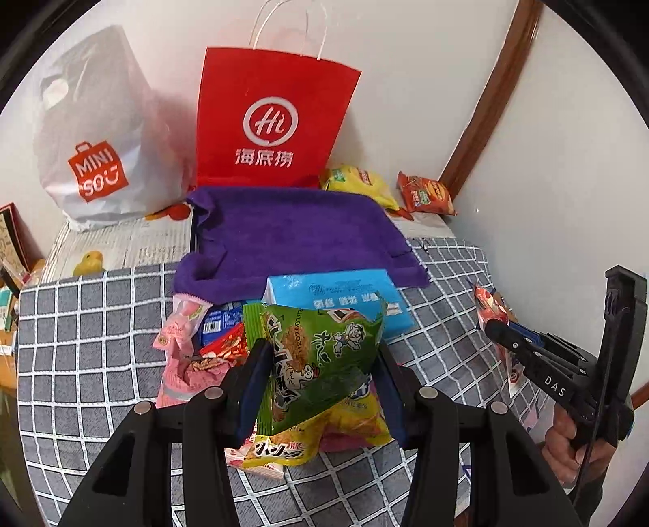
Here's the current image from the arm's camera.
Query: Is the point at (480, 189) nearer the camera than the point at (239, 209), or is it the reverse?
Result: point at (239, 209)
Query: Please give distance of the point at (480, 189) from the point at (317, 152). Give it in m. Just the number.
Result: 0.519
Query: Find the distance between the point at (483, 310) and the camera. Give it in m. Just the number.
Result: 0.190
Query: i need the depth for the point at (317, 152)
Give it in m. Just the number.
Result: 0.378
Query: Can you tell how far the point at (109, 291) is from the camera in m? Just the number.
Result: 0.228
